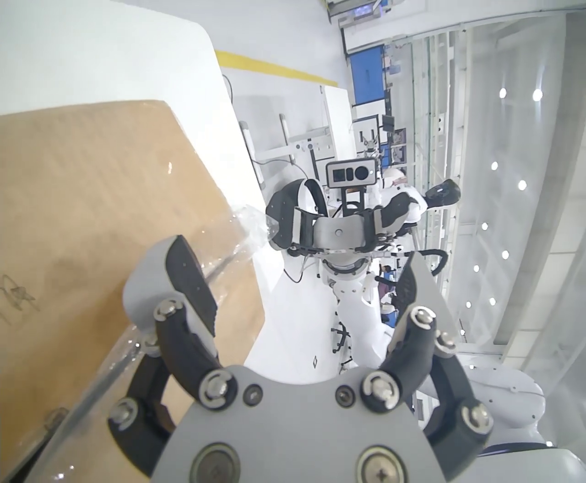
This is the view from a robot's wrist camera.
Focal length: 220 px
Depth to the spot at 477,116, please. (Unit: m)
4.971m

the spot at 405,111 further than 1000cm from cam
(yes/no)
No

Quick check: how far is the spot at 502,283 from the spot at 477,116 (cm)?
420.8cm

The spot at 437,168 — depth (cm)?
591.1cm

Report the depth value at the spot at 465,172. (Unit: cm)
556.0cm

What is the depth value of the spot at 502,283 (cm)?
534.1cm

